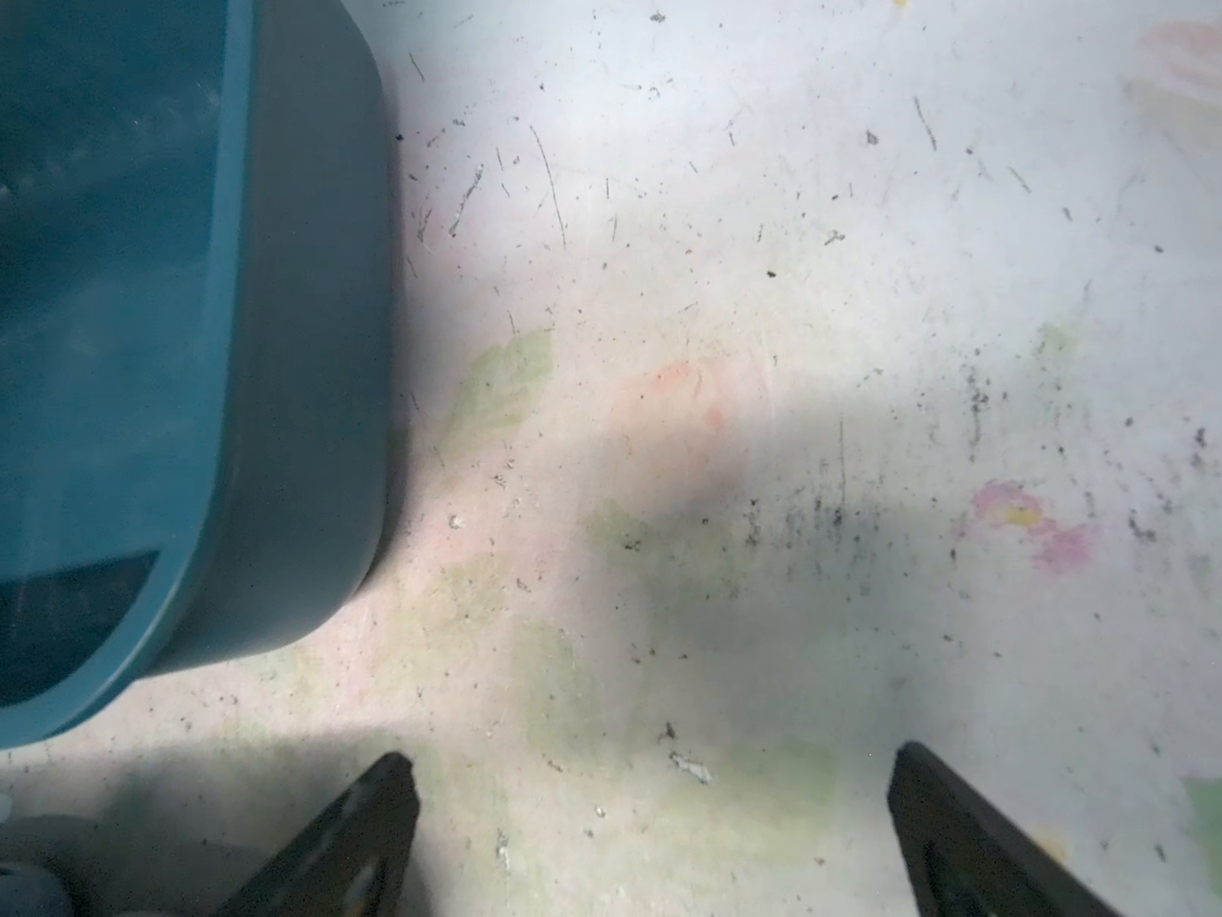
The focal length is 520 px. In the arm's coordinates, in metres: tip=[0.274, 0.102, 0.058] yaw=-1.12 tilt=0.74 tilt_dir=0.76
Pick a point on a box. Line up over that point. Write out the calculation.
Box: pixel (295, 318)
Where the gripper would land: (685, 711)
Error right in the picture ≈ -0.083 m
Error up in the picture ≈ 0.089 m
Picture right, in the arm's axes = (cos(yaw), sin(yaw)) = (cos(-1.12), sin(-1.12)) = (0.436, -0.900)
Picture up, in the arm's axes = (-sin(yaw), cos(yaw)) = (0.900, 0.436)
Move = error right · picture right + error up · picture up = -0.083 · (0.436, -0.900) + 0.089 · (0.900, 0.436) = (0.044, 0.114) m
Goal = tip + move = (0.274, 0.102) + (0.044, 0.114) = (0.318, 0.216) m
Distance to move = √(0.044² + 0.114²) = 0.122 m
Lined up before the move (within 0.02 m)? 0.122 ≥ 0.02, so no
